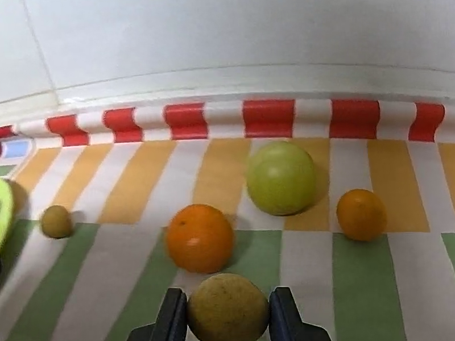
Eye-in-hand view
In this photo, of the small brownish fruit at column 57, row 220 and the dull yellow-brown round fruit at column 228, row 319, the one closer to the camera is the dull yellow-brown round fruit.
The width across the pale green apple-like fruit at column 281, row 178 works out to 50 mm.
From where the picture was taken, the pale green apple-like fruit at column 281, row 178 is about 221 mm away.
